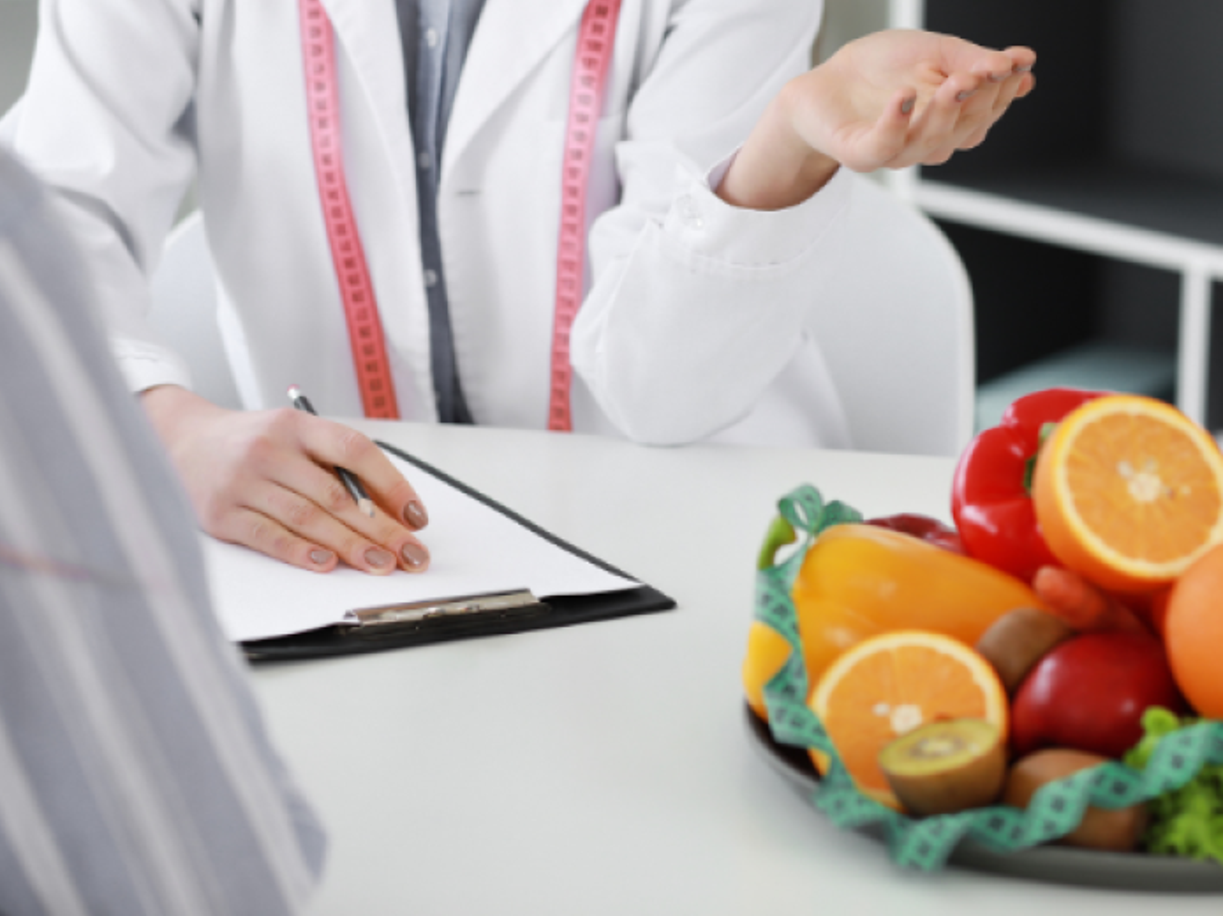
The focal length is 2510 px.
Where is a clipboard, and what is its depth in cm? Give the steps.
Position in the image: (459, 608)
Edge pixels: (240, 643), (670, 598)
Apparent size = √((670 - 240)² + (643 - 598)²) = 432 px
Real size ≈ 22.4 cm
Distance = focal length · real size / apparent size = 2510 · 22.4 / 432 = 130.1 cm
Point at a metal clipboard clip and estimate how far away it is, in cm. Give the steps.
Position in the image: (443, 613)
Edge pixels: (340, 627), (547, 605)
Apparent size = √((547 - 340)² + (627 - 605)²) = 208 px
Real size ≈ 10.8 cm
Distance = focal length · real size / apparent size = 2510 · 10.8 / 208 = 130.3 cm
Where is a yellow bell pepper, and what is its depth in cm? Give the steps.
Position in the image: (878, 598)
Edge pixels: (751, 633), (1012, 576)
Apparent size = √((1012 - 751)² + (633 - 576)²) = 267 px
Real size ≈ 12.1 cm
Distance = focal length · real size / apparent size = 2510 · 12.1 / 267 = 113.7 cm
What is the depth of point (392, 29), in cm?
178.5
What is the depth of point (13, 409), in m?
0.845
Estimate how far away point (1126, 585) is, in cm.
110.9
